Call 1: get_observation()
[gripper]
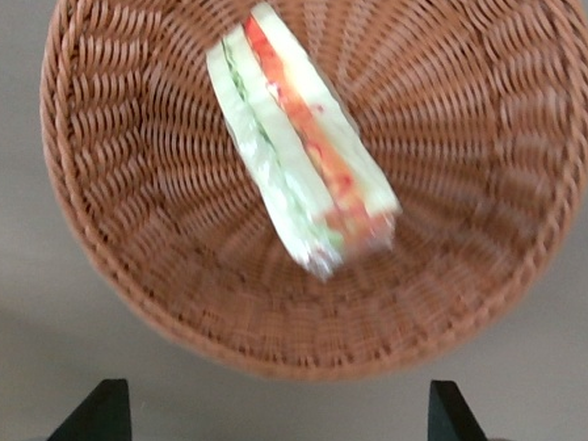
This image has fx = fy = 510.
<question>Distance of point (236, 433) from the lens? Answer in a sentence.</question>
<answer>The photo places point (236, 433) at a depth of 41.3 cm.</answer>
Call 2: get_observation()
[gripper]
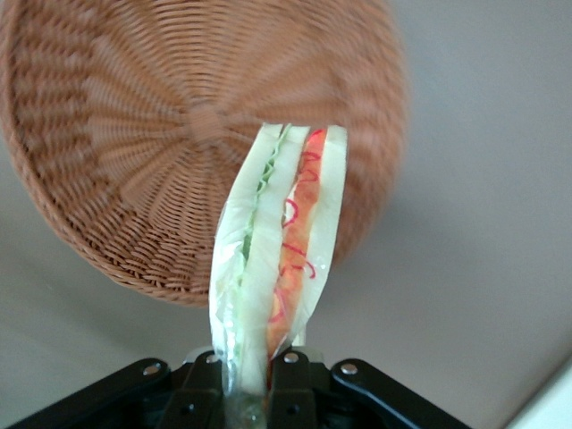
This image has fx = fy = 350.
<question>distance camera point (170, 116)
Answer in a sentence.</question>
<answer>Point (170, 116) sits 28.4 cm from the camera.</answer>
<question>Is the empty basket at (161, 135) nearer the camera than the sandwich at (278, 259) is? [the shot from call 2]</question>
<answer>No.</answer>
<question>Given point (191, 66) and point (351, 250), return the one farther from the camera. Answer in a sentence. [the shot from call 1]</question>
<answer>Of point (191, 66) and point (351, 250), the camera is farther from point (191, 66).</answer>
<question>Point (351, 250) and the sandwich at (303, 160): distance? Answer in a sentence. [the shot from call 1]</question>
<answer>The estimated distance from the sandwich at (303, 160) to point (351, 250) is 4.5 cm.</answer>
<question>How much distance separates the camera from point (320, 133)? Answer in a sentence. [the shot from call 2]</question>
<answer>Looking through the camera, point (320, 133) is about 15.4 cm away.</answer>
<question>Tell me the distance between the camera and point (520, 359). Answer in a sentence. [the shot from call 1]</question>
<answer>From the lens, point (520, 359) is about 36.1 cm away.</answer>
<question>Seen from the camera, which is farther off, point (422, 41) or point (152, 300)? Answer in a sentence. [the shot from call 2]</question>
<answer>Of point (422, 41) and point (152, 300), the camera is farther from point (152, 300).</answer>
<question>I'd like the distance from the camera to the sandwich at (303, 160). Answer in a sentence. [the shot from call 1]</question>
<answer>Along the camera's viewing axis, the sandwich at (303, 160) is 22.1 cm out.</answer>
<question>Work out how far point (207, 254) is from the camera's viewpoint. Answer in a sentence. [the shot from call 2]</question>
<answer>In camera coordinates, point (207, 254) has a depth of 30.9 cm.</answer>
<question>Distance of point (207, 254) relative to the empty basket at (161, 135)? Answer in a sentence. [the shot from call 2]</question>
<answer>The distance from the empty basket at (161, 135) to point (207, 254) is 10.9 cm.</answer>
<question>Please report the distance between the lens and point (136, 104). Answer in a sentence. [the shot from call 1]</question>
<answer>From the lens, point (136, 104) is about 31.6 cm away.</answer>
